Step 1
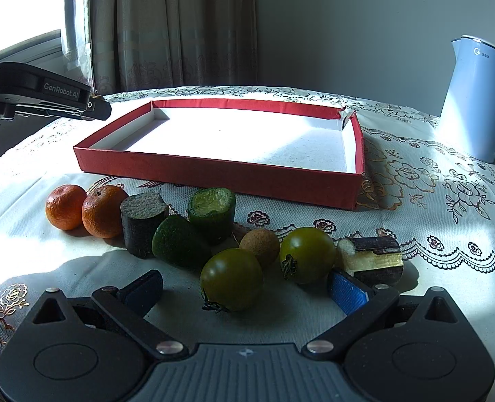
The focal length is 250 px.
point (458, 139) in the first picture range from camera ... 34.7 cm
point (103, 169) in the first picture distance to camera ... 25.5 cm
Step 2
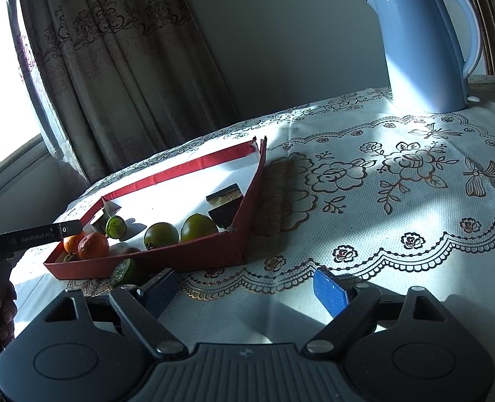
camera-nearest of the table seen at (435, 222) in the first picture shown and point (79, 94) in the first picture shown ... point (79, 94) in the first picture shown
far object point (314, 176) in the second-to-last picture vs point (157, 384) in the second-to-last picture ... point (314, 176) in the second-to-last picture
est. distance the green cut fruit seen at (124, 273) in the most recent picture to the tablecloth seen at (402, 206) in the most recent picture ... 23.9 cm
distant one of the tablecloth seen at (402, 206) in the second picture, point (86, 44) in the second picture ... point (86, 44) in the second picture
